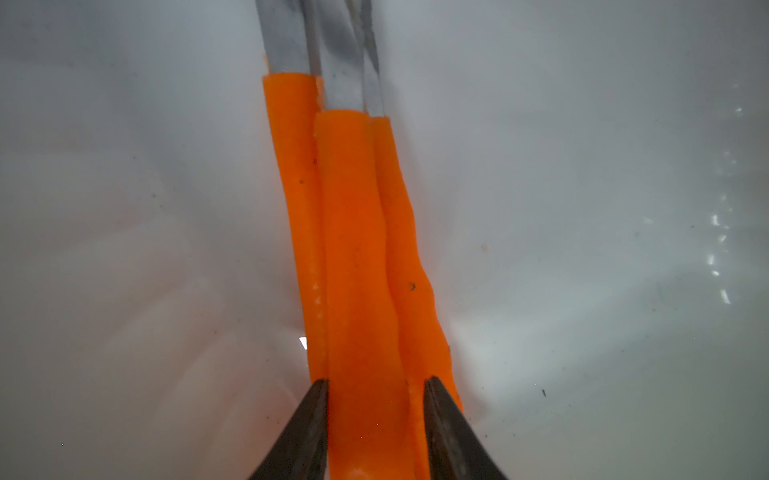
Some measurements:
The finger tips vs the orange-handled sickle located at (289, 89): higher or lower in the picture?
lower
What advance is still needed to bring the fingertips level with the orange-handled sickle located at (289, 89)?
2.3 cm
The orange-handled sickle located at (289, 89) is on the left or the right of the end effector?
left
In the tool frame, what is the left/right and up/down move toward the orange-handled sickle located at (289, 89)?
left: 2.6 cm and up: 8.9 cm
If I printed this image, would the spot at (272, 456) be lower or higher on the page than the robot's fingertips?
lower
